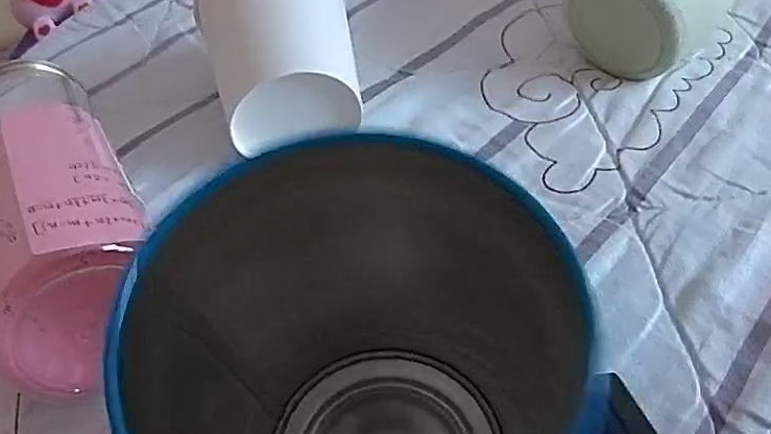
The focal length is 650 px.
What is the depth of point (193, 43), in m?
0.338
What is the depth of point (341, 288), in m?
0.113
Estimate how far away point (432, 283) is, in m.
0.111
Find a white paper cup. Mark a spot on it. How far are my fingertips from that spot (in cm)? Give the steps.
Where the fingertips would meet: pixel (378, 384), depth ≈ 13.1 cm
White paper cup: pixel (269, 6), depth ≈ 24.4 cm
Ahead = object depth − fingertip depth = 24.4 − 13.1 = 11.3 cm
Right of the fingertips ≈ -4.3 cm
Down from the fingertips ≈ -11.8 cm
Straight-line distance = √(ahead² + right² + down²) = √(11.3² + (-4.3)² + (-11.8)²) = 16.9 cm
